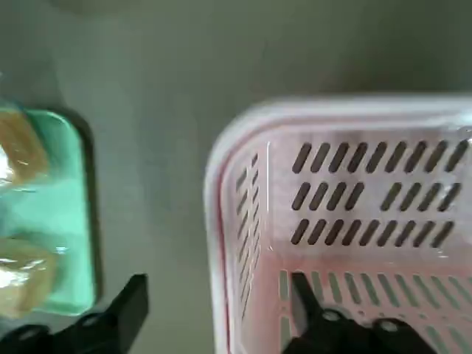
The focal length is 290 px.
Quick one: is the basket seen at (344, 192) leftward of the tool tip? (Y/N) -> N
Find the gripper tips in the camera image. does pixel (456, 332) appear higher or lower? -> lower
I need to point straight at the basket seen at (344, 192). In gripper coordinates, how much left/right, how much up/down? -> right 119 millimeters; up 24 millimeters
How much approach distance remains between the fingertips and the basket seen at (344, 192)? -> 142 millimeters
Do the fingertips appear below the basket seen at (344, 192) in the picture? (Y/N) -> Y
